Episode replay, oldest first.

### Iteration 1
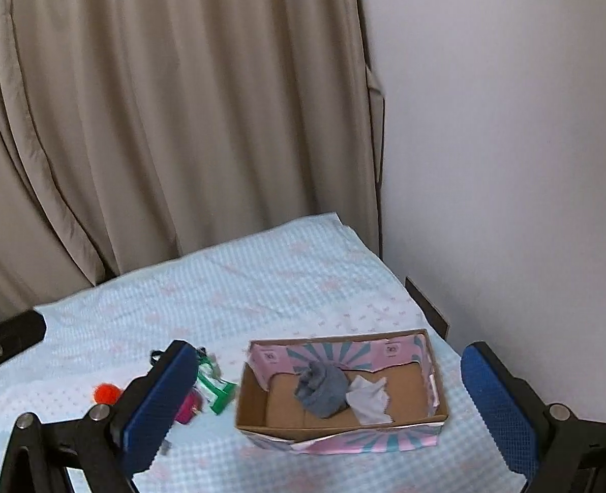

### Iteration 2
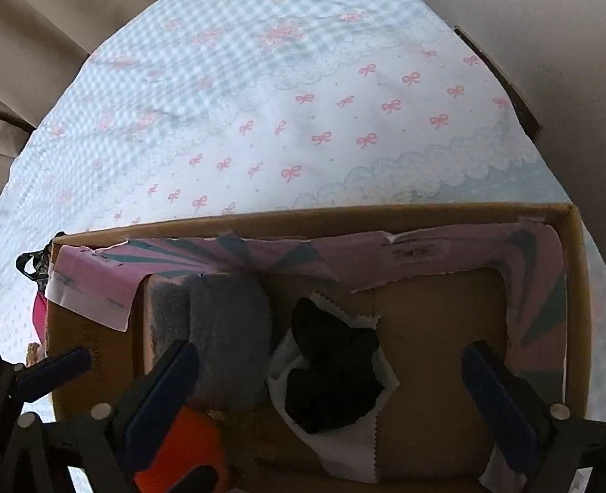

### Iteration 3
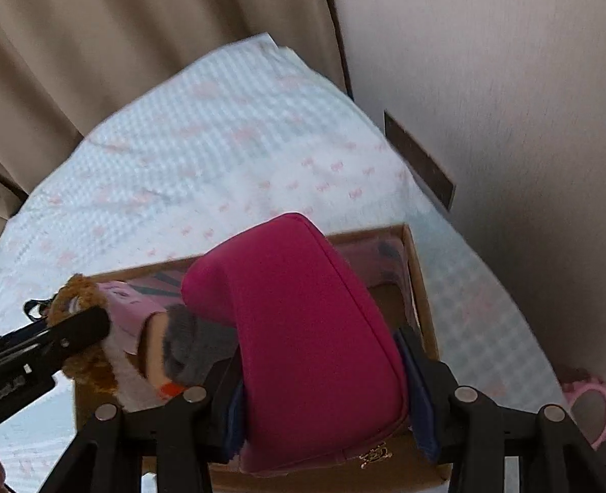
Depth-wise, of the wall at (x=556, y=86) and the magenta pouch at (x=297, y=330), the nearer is the magenta pouch.
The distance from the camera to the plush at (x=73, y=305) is 14.2 centimeters.
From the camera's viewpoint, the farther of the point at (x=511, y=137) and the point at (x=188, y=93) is the point at (x=188, y=93).
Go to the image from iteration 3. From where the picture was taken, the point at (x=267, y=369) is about 9.0 centimeters away.
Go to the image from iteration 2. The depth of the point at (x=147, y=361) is 23.5 centimeters.
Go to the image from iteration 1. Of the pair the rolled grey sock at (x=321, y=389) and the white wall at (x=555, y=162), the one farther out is the rolled grey sock.
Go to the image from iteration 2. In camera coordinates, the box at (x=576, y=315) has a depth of 6.8 centimeters.
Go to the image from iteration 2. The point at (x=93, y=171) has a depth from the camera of 34.2 centimeters.
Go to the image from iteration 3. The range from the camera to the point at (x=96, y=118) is 62.7 centimeters.
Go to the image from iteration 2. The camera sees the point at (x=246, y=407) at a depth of 16.1 centimeters.
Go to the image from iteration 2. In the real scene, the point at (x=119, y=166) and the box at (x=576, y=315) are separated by 41.3 centimeters, point to point.
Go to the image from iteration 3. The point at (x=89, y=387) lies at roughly 12.6 centimeters from the camera.
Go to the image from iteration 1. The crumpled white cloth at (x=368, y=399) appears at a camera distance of 46.3 centimeters.
